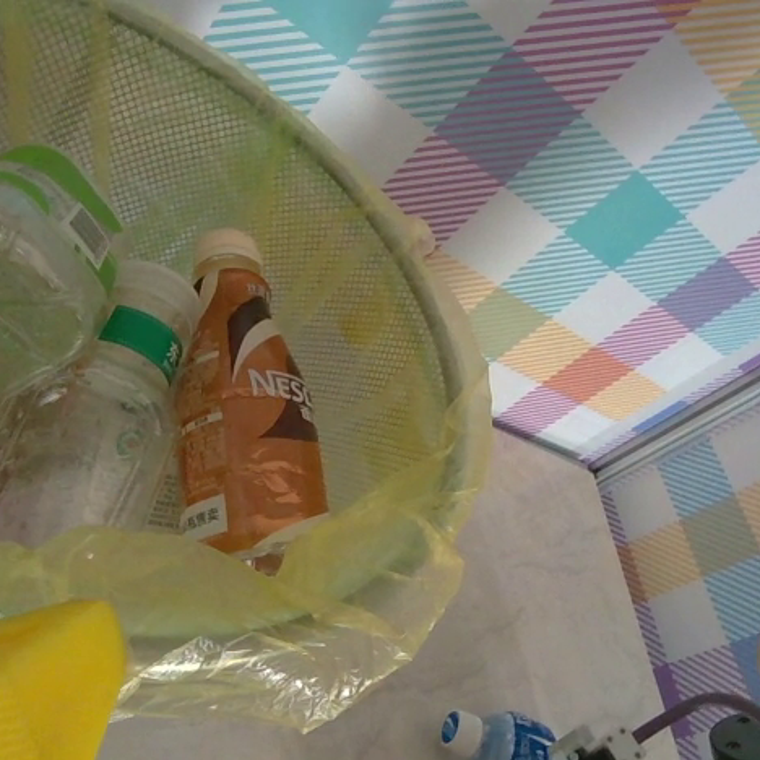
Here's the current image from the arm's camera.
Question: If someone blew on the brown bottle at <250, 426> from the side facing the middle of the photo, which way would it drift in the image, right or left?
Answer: left

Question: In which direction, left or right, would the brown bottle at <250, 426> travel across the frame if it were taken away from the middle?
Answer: left

